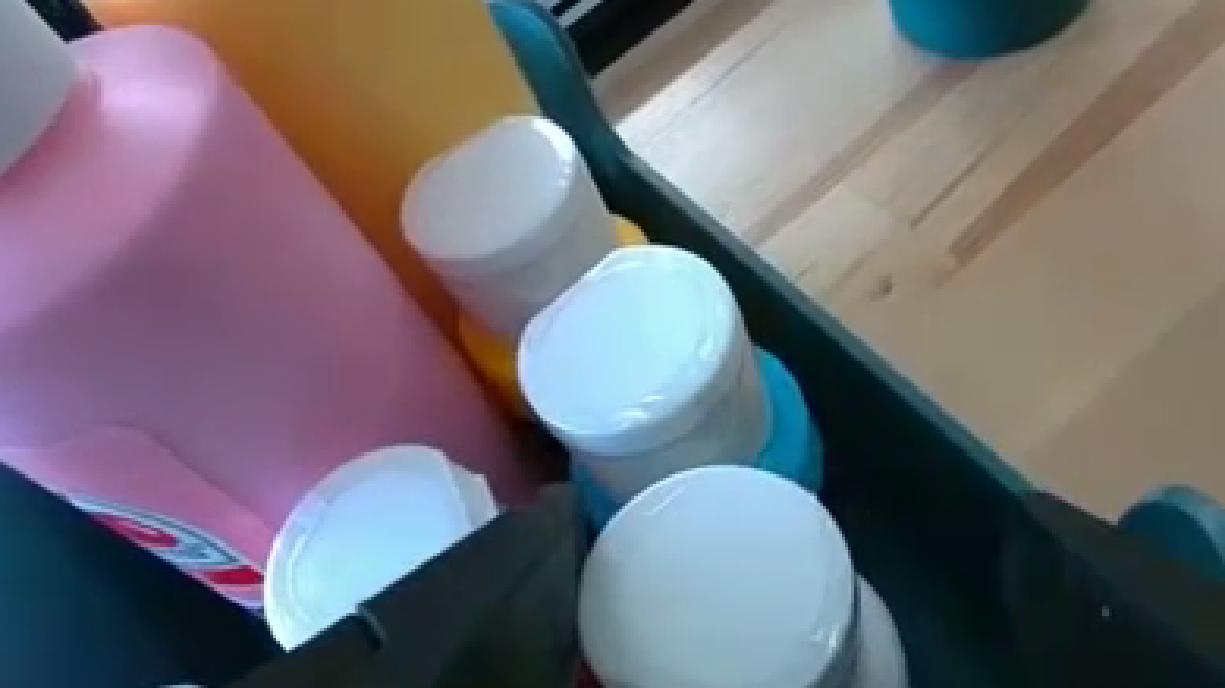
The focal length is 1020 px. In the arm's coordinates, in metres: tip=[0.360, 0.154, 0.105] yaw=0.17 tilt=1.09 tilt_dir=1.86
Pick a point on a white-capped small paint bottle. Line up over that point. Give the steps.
White-capped small paint bottle: pixel (739, 648)
Where the gripper would land: (791, 549)
Error right in the picture ~ -0.005 m
Error up in the picture ~ -0.015 m
Picture right, in the arm's axes = (cos(yaw), sin(yaw)) = (cos(0.17), sin(0.17)) = (0.986, 0.169)
Picture up, in the arm's axes = (-sin(yaw), cos(yaw)) = (-0.169, 0.986)
Move = error right * picture right + error up * picture up = -0.005 * (0.986, 0.169) + (-0.015) * (-0.169, 0.986) = (-0.002, -0.016) m
New position = tip + move = (0.360, 0.154) + (-0.002, -0.016) = (0.358, 0.138) m
Length of the move = sqrt((-0.002)**2 + (-0.016)**2) = 0.016 m
Lined up already (within 0.02 m)? 0.016 < 0.02, so yes
